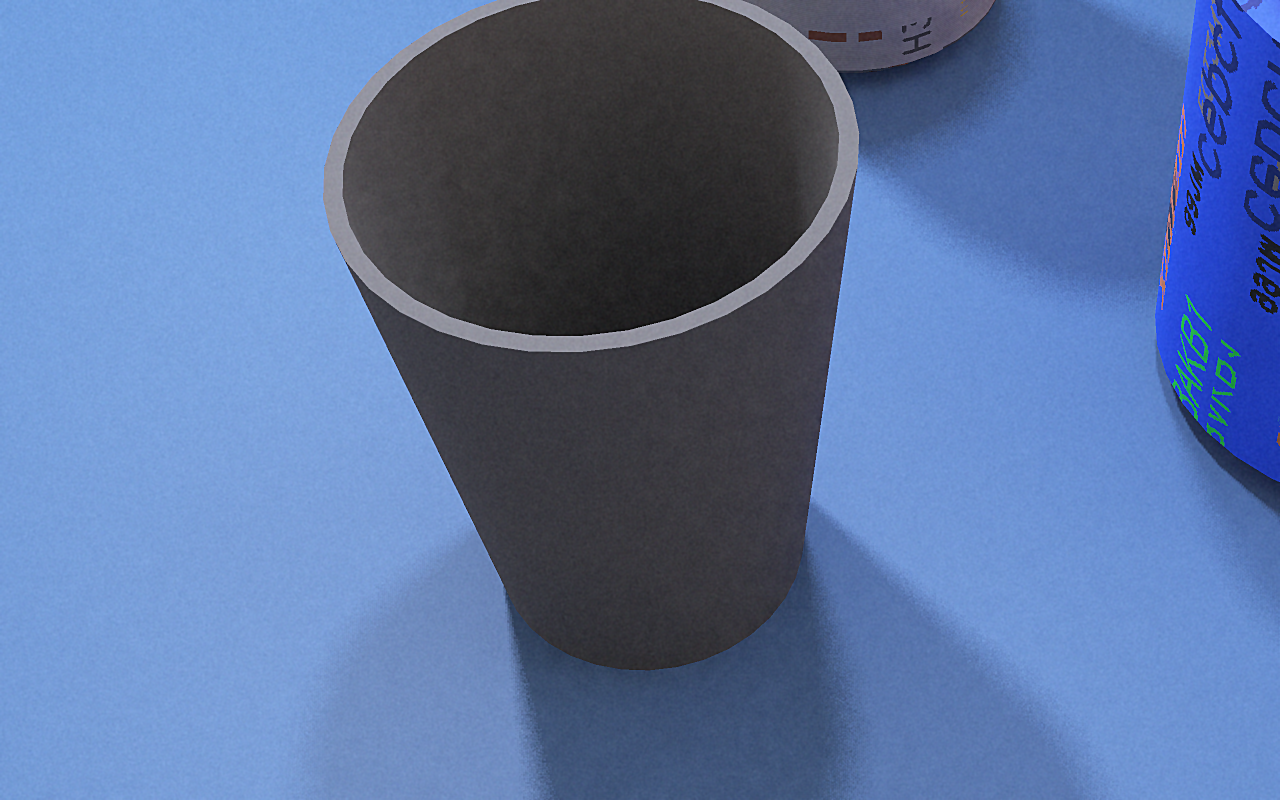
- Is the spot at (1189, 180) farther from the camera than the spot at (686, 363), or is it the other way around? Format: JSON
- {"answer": "spot at (1189, 180)"}
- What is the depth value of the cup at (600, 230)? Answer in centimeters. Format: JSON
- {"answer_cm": 37.7}
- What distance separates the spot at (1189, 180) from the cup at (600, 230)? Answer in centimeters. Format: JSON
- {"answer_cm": 10.4}
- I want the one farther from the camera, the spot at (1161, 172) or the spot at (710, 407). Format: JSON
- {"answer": "spot at (1161, 172)"}
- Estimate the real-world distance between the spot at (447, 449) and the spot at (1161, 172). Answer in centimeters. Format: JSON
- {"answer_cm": 18.7}
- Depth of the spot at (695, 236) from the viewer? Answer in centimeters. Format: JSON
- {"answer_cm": 37.4}
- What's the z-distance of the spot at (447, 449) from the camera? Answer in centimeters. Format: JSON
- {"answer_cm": 33.7}
